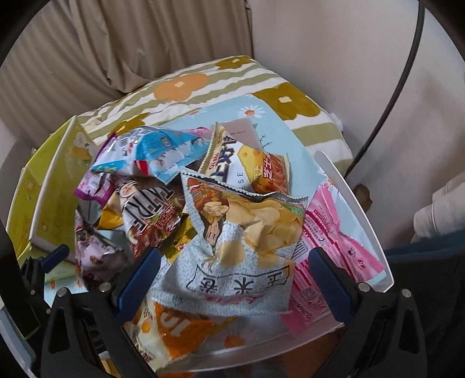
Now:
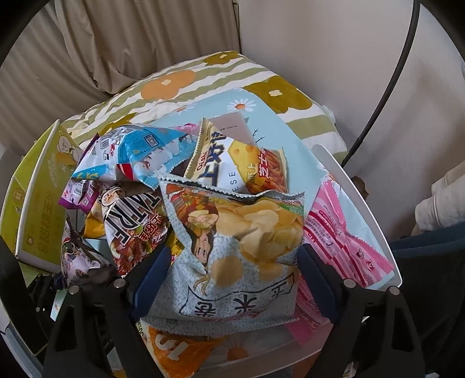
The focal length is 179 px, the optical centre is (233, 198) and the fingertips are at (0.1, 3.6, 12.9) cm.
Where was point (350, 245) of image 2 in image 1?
[342, 243]
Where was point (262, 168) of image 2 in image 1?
[266, 170]
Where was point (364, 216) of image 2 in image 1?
[360, 219]
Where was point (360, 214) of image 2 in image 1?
[356, 217]
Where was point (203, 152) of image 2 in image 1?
[215, 153]
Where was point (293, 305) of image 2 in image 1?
[287, 296]
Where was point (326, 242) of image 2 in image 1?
[318, 238]
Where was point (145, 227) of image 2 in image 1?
[160, 216]
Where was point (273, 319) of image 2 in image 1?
[268, 309]
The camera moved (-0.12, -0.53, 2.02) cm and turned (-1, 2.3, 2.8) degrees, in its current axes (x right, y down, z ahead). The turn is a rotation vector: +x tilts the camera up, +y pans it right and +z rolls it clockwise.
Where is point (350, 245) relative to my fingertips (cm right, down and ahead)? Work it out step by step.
In image 1: (342, 243)
Lens distortion: too large to triangulate
Depth ≈ 11.3 cm
Right of the camera ≈ 9.1 cm
Down from the camera ≈ 3.6 cm
From the fingertips = (right, down, depth) − fingertips = (9.1, 3.6, 11.3) − (0.1, 3.6, 12.9) = (9.0, 0.0, -1.6) cm
If I closed now, would that point be between the fingertips? no
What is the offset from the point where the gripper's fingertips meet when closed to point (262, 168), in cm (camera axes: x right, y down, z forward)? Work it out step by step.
In image 1: (266, 170)
Lens distortion: small
With the camera's turn undone = (266, 170) rotated by (1, -2.3, -2.8) degrees = (257, 166)
Disparity in x = 257 − 262 = -5 px, too small to triangulate
Depth ≈ 14.2 cm
Right of the camera = (x − centre x) × depth / focal length = (262 − 233) × 14.2 / 179 = 2.3 cm
Down from the camera = (y − centre y) × depth / focal length = (168 − 198) × 14.2 / 179 = -2.4 cm
From the fingertips = (right, down, depth) − fingertips = (2.3, -2.4, 14.2) − (0.1, 3.6, 12.9) = (2.2, -6.0, 1.3) cm
If I closed now, would that point be between the fingertips? no
